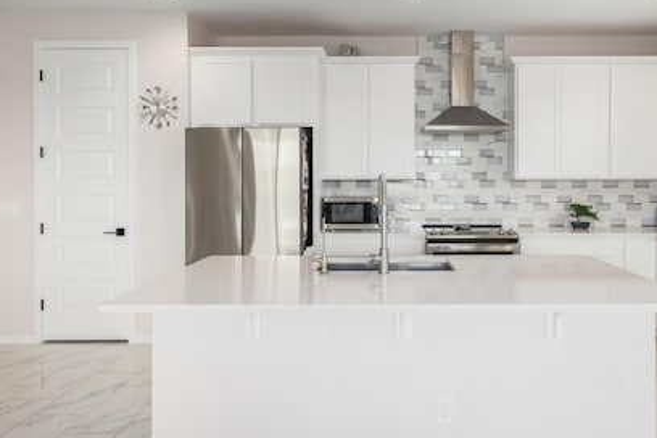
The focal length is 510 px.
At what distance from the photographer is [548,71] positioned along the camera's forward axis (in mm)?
4249

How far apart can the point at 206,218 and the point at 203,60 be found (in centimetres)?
130

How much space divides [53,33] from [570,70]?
14.3ft

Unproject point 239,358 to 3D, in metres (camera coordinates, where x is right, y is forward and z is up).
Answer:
(-0.37, 2.30, -0.59)

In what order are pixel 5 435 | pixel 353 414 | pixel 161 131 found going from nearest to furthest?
pixel 353 414 < pixel 5 435 < pixel 161 131

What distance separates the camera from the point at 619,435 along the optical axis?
2.10 m

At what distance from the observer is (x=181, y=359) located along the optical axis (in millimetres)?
2328

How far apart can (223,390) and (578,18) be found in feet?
12.6

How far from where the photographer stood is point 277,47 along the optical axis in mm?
4394

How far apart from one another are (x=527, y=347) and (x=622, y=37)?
12.2 feet

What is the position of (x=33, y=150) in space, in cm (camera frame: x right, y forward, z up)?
(-238, 445, 58)

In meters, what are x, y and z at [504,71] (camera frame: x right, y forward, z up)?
(1.67, 4.59, 1.39)

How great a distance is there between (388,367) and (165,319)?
986 mm

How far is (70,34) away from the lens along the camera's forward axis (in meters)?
4.33

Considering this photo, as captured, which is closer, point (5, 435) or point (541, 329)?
point (541, 329)

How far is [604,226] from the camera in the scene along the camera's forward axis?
4.51 metres

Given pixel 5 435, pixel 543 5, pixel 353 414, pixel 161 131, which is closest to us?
pixel 353 414

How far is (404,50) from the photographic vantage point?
465 cm

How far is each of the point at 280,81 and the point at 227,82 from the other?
0.43m

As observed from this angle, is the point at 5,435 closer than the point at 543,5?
Yes

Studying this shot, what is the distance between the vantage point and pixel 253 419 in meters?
2.30

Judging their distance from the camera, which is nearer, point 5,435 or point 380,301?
point 380,301

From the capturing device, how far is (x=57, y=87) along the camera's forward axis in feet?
14.4
